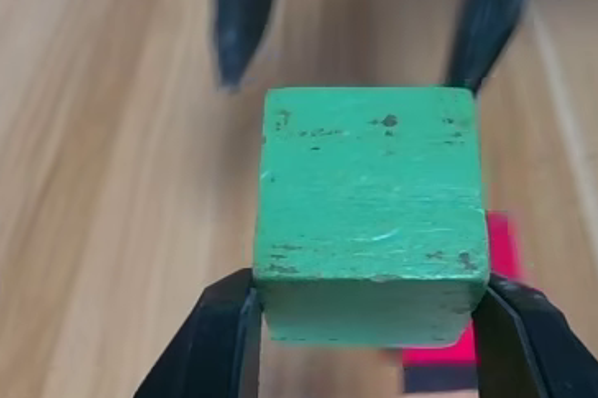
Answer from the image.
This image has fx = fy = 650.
1. For the green block at (x=373, y=236), is its width over 80 millimetres? (yes/no)
no
2. Depth reading at the green block at (x=373, y=236)? Reply in plain English.
Maybe 106 millimetres.
